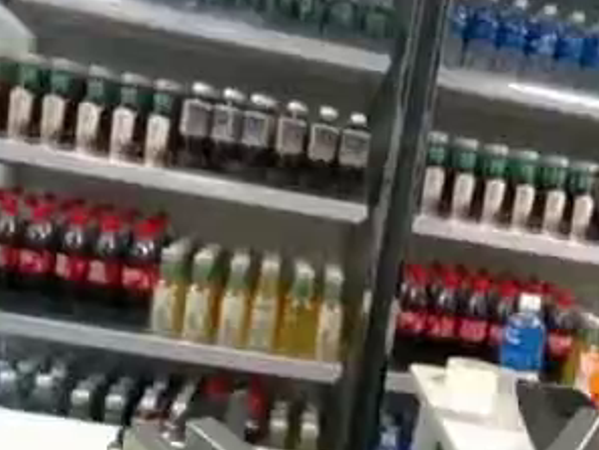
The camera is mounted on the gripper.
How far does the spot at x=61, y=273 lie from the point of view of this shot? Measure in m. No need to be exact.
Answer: Approx. 1.47 metres
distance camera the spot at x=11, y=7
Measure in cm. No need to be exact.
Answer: Approx. 162 centimetres
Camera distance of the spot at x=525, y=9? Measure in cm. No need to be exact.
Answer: Approx. 153 centimetres
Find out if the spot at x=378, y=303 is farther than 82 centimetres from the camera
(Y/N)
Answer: Y
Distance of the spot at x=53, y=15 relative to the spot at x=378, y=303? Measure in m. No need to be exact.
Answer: Approx. 0.99 metres
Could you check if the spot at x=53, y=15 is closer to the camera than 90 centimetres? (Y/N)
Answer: N
